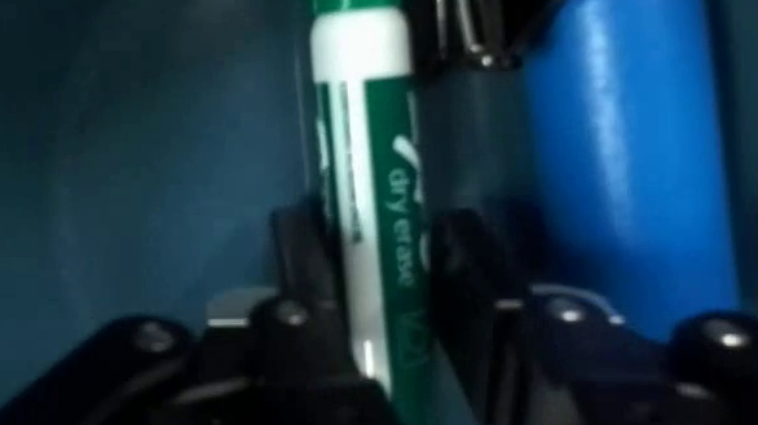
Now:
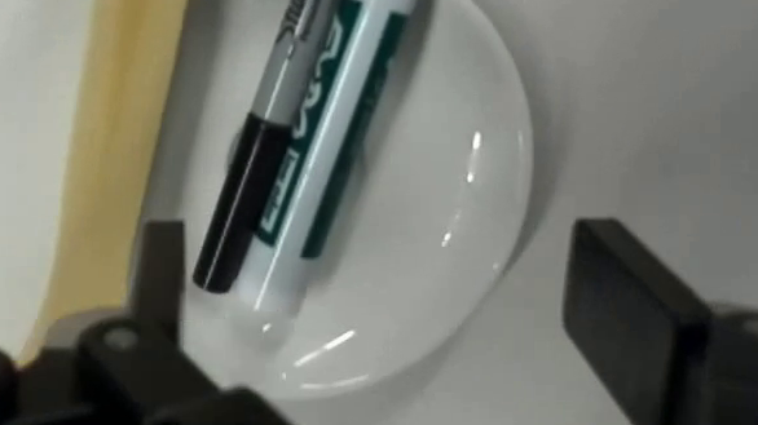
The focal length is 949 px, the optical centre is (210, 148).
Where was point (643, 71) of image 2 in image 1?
out of view
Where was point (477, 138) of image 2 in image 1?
out of view
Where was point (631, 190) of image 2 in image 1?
out of view
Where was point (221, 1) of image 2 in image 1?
out of view
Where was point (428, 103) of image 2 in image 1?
out of view
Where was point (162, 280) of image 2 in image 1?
on the gripper
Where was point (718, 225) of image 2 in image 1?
out of view
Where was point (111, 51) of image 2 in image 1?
out of view
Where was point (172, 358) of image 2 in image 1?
on the gripper
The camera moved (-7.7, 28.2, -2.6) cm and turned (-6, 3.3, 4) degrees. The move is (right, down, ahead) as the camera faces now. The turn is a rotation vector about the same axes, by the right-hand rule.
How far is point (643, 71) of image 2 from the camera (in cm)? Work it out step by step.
In image 1: out of view, so can't triangulate
Depth ~ 26.6 cm
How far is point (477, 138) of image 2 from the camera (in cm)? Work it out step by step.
In image 1: out of view, so can't triangulate
Depth ~ 25.3 cm
